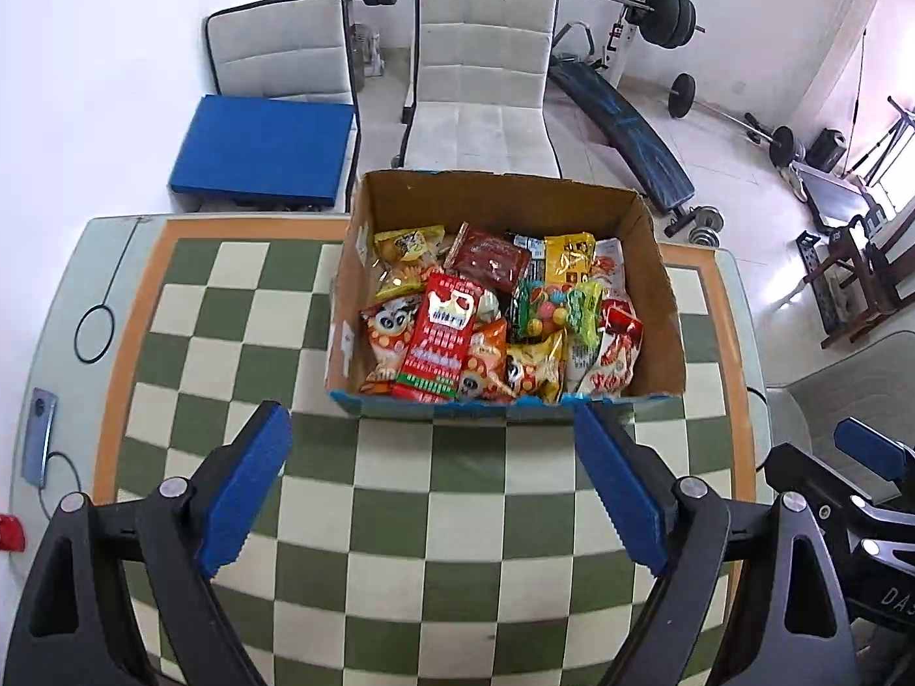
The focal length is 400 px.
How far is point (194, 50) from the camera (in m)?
0.774
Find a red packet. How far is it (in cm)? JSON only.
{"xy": [441, 340], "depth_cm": 40.2}
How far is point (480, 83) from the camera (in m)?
1.310
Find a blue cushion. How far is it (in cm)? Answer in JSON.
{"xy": [262, 151], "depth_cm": 89.6}
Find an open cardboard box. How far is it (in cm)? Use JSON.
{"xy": [656, 281], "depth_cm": 40.0}
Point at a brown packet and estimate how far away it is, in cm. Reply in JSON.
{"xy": [490, 255], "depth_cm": 46.1}
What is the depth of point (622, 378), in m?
0.395
